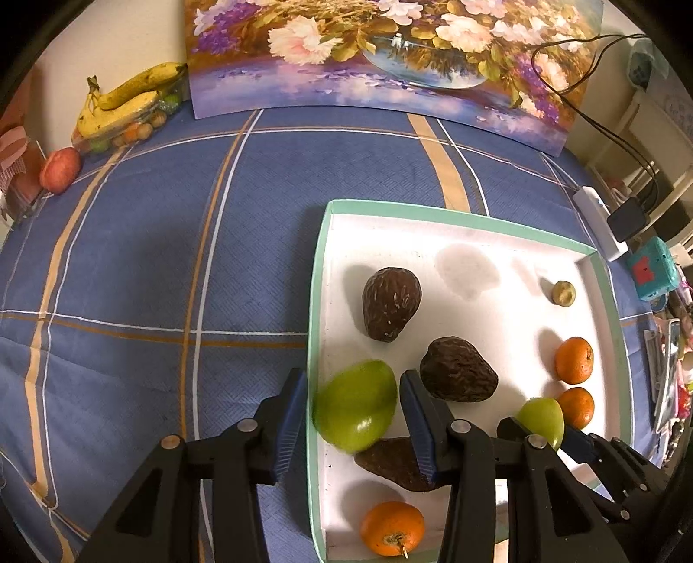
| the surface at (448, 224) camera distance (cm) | 18.9 |
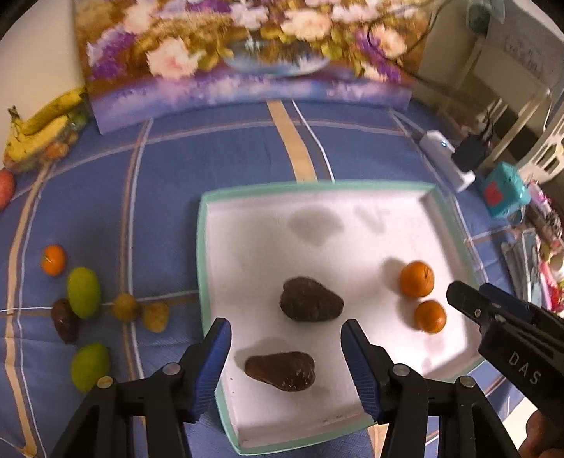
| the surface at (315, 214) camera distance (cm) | 25.5 |
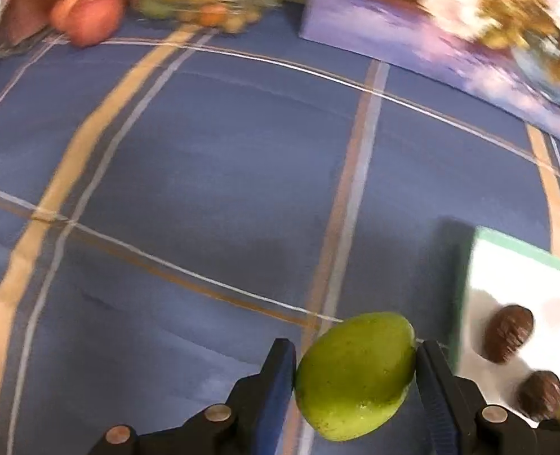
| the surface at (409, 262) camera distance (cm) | 23.1 |
